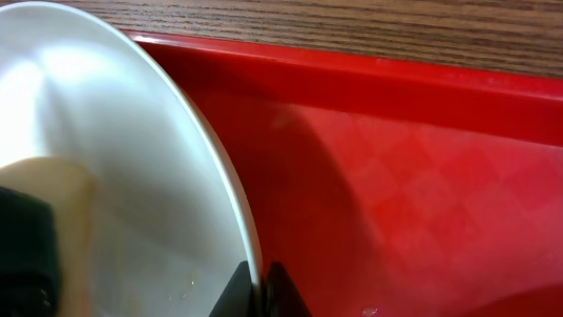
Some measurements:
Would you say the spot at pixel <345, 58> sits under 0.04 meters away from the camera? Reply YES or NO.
NO
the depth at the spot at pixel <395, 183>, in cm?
11.1 centimeters
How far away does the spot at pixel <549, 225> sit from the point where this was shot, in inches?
4.0 inches
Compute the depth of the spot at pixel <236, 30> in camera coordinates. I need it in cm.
12.2 centimeters
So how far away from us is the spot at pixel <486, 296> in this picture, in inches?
4.2 inches
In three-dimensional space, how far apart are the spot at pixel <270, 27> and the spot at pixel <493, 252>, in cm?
10.1 centimeters
